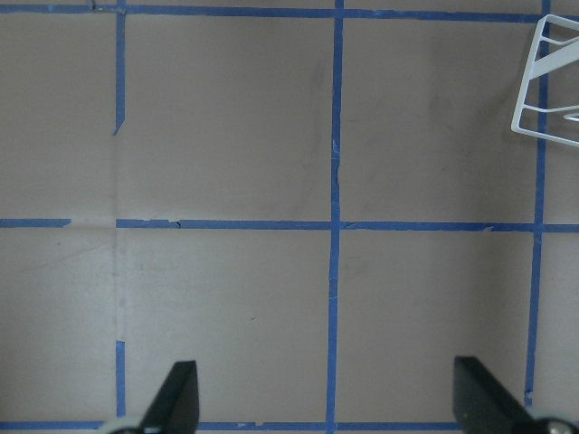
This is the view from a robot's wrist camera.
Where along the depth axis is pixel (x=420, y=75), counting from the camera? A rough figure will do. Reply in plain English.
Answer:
Depth: 19 inches.
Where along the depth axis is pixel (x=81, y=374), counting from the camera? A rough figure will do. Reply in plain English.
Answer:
Depth: 19 inches.
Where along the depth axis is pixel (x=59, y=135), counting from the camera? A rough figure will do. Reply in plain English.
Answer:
Depth: 19 inches.
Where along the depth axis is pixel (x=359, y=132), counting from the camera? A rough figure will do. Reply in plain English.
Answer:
Depth: 19 inches.
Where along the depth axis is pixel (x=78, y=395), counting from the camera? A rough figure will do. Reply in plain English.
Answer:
Depth: 19 inches.
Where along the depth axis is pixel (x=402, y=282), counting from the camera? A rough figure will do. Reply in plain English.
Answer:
Depth: 19 inches.
